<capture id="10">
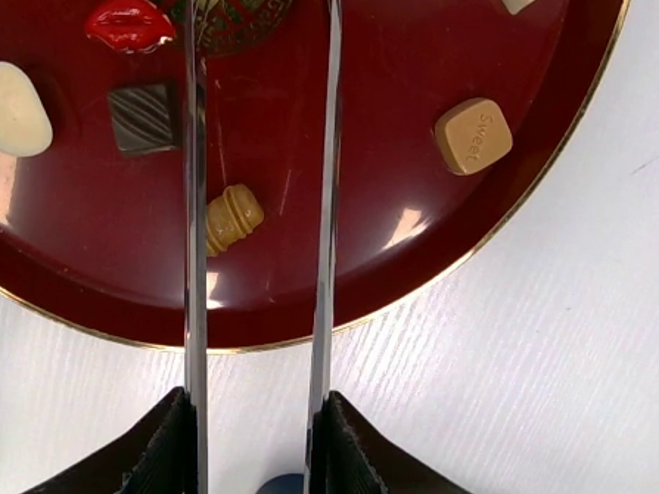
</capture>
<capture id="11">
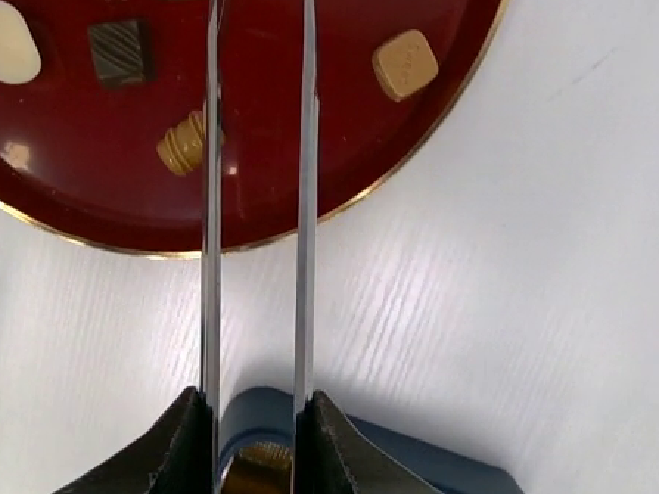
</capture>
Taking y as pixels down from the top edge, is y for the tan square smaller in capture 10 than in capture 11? No
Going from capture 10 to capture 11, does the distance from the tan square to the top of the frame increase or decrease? Decrease
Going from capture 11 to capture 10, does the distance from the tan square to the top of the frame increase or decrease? Increase
